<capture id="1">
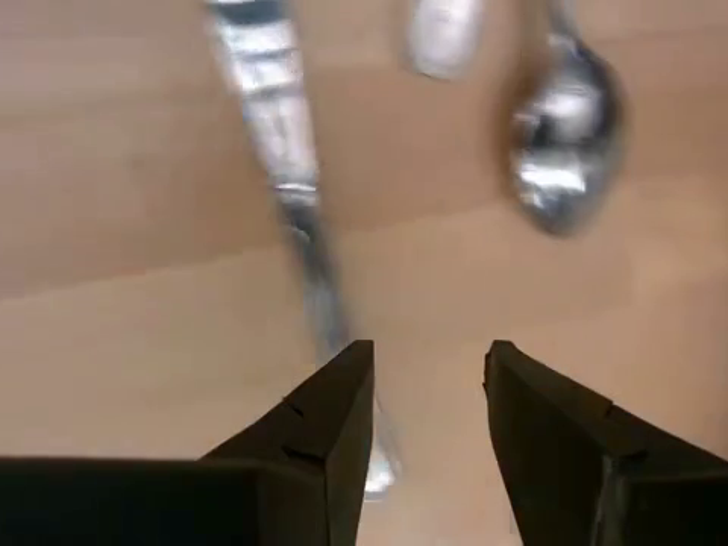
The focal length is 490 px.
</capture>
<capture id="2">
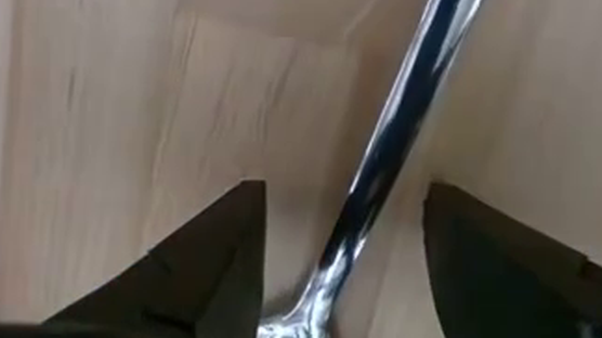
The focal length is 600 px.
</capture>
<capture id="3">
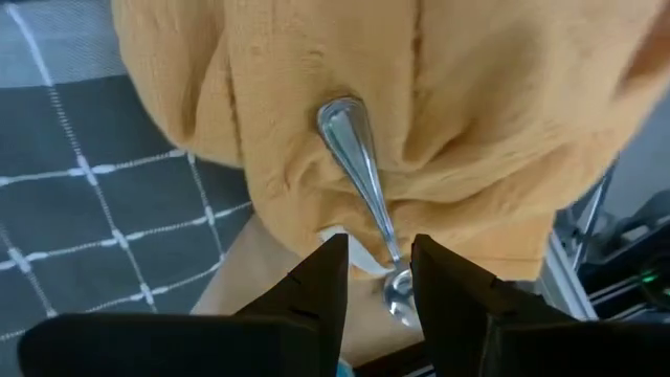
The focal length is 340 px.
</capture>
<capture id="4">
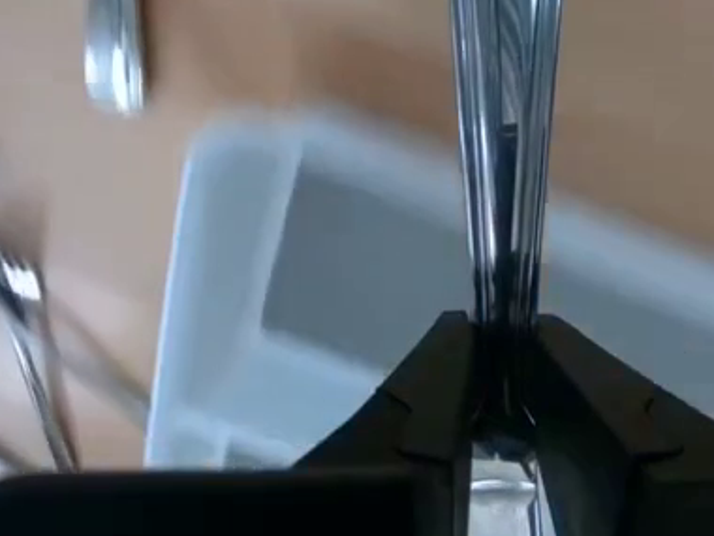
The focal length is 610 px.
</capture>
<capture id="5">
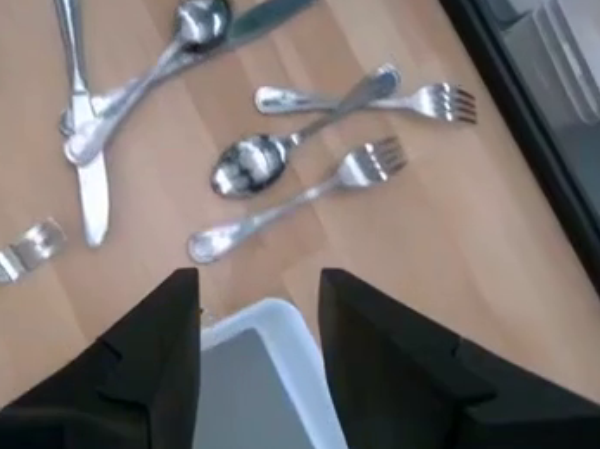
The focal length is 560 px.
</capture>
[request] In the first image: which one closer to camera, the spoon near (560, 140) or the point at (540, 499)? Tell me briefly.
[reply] the point at (540, 499)
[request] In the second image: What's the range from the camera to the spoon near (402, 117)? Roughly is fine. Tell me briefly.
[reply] 11 cm or so.
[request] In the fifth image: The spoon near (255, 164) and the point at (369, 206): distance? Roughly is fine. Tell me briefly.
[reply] approx 10 cm
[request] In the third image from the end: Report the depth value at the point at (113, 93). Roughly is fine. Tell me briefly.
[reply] 12 cm.
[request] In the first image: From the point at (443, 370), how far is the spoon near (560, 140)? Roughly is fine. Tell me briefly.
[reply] 9 cm or so.
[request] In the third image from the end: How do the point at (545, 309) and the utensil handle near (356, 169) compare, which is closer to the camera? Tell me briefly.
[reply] It's the point at (545, 309).
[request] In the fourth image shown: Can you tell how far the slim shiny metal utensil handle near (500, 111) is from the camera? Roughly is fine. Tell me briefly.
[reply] Around 9 cm.
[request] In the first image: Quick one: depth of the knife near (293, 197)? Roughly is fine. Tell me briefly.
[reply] The depth is 15 cm.
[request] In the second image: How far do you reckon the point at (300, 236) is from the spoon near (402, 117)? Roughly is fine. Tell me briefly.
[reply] It's about 3 cm.
